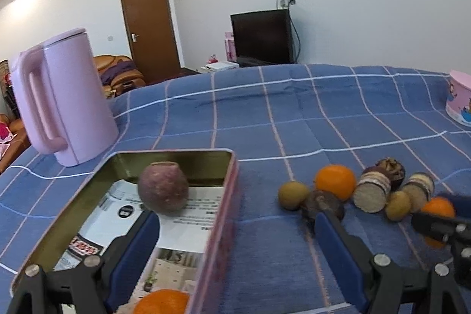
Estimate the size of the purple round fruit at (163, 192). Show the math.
Physical size ≈ 4.8 cm
Edges: (163, 161), (163, 215)
Size in the image = 215 - 161 = 54 px
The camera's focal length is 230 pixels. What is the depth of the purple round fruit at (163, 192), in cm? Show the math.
Depth = focal length × physical size / size in the image = 230 × 4.8 / 54 = 20.4 cm
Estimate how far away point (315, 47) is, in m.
1.430
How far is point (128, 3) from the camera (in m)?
3.134
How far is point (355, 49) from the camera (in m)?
1.153
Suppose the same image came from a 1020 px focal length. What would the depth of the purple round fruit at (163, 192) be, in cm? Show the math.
Depth = focal length × physical size / size in the image = 1020 × 4.8 / 54 = 90.7 cm
